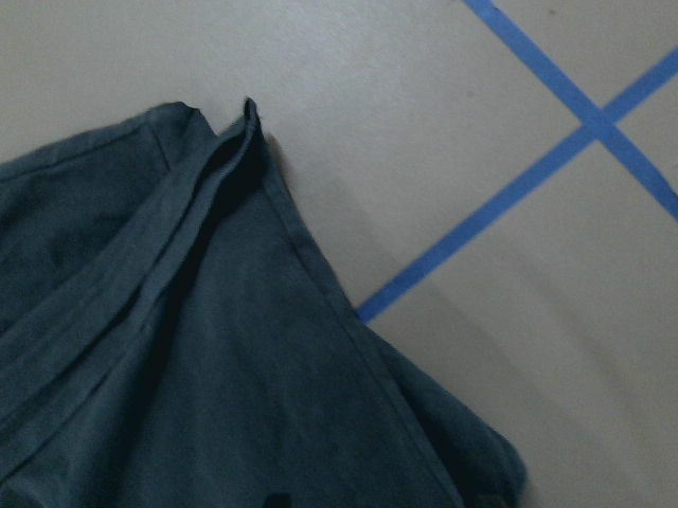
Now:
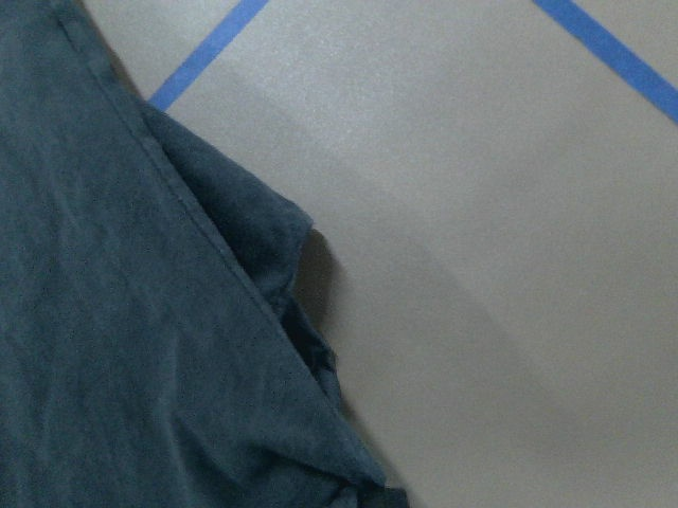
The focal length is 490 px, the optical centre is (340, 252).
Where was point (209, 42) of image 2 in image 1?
[419, 264]
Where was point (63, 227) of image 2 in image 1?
[284, 427]
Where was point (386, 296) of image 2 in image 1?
out of view
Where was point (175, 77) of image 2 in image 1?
[385, 291]
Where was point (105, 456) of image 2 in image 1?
out of view
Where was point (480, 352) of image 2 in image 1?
out of view
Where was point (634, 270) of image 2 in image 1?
out of view
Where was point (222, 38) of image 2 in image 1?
[433, 262]
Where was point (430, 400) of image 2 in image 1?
out of view
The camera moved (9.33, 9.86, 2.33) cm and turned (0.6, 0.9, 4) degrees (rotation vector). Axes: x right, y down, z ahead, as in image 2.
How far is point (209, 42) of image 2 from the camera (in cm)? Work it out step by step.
Match in image 1: (419, 264)
Lens distortion: small
Corrected for the turn = (419, 264) rotated by (-0.6, -0.9, -4) degrees = (412, 264)
Shift in y = 264 - 42 = 222 px
Pixels from centre = 264 - 252 = 12 px
Depth = (focal length * move down - pixels from centre * move ahead) / shift = (490 * 9.86 - 12 * 2.33) / 222 = (4831.4 - 27.96) / 222 = 4803.44 / 222 = 21.6 cm
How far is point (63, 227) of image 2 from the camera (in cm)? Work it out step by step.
Match in image 1: (284, 427)
Lens distortion: small
Corrected for the turn = (284, 427) rotated by (-0.6, -0.9, -4) degrees = (289, 437)
Shift in x = 289 - 63 = 226 px
Pixels from centre = 289 - 340 = -51 px
Depth = (focal length * move right - pixels from centre * move ahead) / shift = (490 * 9.33 - (-51) * 2.33) / 226 = (4571.7 - (-118.83)) / 226 = 4690.53 / 226 = 20.8 cm
